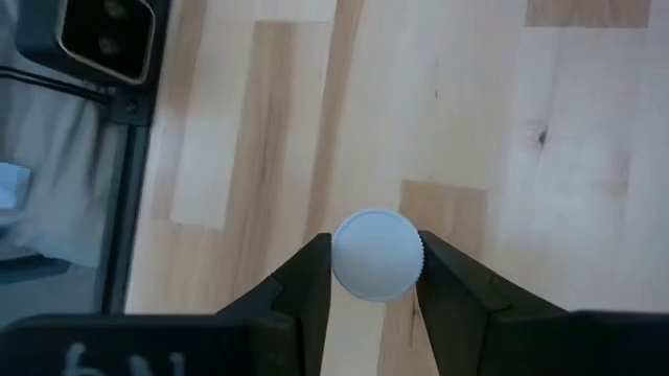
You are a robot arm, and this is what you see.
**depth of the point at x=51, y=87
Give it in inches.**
16.5

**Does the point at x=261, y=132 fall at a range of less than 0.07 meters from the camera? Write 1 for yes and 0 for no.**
0

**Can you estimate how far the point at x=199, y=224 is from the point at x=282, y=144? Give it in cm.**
6.2

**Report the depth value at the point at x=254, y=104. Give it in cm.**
17.6

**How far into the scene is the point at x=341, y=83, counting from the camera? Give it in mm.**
167

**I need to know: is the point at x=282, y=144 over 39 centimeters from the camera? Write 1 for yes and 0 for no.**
0

